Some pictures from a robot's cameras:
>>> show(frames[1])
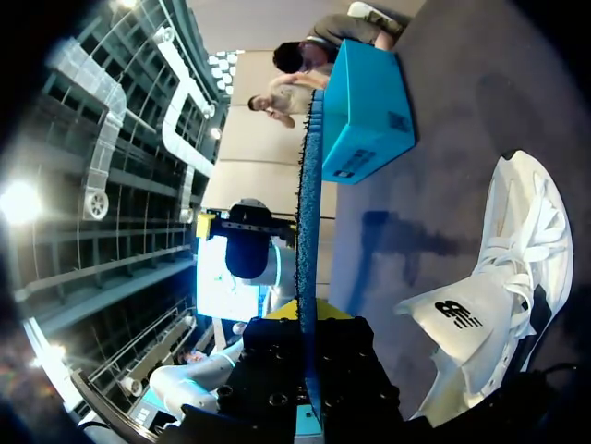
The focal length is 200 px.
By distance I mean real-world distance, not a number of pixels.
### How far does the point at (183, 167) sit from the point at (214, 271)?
522 cm

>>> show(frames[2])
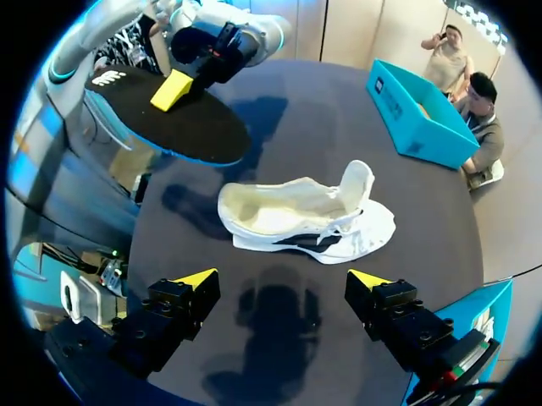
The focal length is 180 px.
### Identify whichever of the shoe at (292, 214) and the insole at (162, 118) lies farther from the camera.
the shoe

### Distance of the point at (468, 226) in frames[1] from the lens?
19 cm

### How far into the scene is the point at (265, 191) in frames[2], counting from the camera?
25 cm

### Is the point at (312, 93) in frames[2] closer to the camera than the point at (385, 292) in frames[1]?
no

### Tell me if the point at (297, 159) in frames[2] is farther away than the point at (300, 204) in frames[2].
yes

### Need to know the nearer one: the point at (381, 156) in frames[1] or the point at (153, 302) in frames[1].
the point at (381, 156) in frames[1]

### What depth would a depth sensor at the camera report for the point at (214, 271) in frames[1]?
166 cm

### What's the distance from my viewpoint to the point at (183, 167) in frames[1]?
511 cm

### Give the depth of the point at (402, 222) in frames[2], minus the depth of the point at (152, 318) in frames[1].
-391 cm

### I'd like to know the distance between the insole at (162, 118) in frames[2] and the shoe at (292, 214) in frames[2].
24 cm

